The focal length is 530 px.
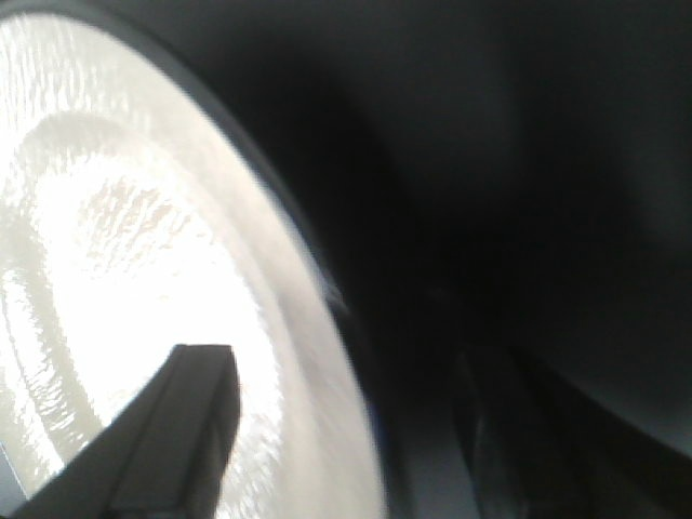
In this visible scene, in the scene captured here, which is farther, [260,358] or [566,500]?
[260,358]

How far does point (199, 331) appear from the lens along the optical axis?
0.162 metres

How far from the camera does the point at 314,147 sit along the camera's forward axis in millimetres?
144

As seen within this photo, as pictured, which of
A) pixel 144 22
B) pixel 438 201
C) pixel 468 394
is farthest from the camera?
pixel 144 22

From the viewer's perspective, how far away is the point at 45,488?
0.227 feet

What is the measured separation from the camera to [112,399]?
21.4cm

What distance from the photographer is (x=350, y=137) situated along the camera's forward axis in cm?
14.6

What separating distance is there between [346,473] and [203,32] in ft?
0.443

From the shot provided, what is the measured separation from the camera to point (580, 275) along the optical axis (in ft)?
0.398

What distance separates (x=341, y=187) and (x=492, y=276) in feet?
0.146

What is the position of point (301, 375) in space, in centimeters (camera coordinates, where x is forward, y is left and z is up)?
(13.5, 1.1, -3.4)

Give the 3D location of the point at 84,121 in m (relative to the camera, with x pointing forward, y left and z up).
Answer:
(0.154, 0.074, 0.034)

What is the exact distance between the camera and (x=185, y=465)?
0.071 metres

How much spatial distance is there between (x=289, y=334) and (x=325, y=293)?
0.036 m

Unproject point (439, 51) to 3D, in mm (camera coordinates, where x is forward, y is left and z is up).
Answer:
(126, -22, 45)

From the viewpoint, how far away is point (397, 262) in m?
0.137

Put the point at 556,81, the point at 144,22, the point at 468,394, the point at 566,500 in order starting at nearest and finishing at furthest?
the point at 566,500, the point at 468,394, the point at 556,81, the point at 144,22

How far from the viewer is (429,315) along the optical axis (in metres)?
0.136

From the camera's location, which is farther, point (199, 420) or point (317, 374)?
point (317, 374)

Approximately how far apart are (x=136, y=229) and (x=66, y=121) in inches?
1.47

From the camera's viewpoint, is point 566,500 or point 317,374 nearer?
point 566,500

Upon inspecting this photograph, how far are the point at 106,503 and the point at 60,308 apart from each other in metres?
0.176

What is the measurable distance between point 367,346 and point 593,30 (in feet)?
0.251
